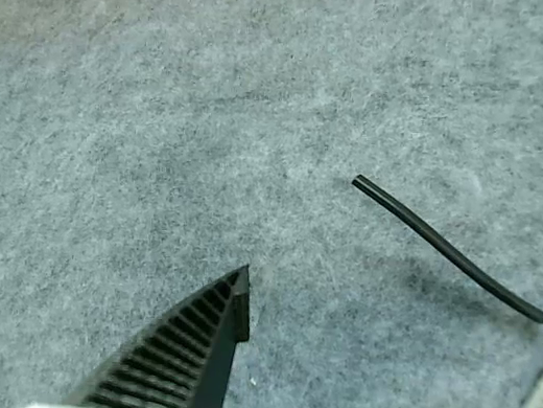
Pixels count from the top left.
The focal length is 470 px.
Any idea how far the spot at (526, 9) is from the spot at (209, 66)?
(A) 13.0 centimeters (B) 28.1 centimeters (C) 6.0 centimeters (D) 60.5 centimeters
A

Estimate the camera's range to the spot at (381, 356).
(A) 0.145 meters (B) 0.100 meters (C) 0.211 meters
A

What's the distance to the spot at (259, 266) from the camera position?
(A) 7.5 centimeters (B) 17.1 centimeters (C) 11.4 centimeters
B

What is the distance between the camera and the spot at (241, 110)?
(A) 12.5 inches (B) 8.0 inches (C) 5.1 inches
B

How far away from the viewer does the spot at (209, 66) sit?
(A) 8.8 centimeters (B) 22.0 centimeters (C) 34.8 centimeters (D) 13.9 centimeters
B

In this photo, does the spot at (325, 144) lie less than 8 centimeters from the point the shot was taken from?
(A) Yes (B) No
B

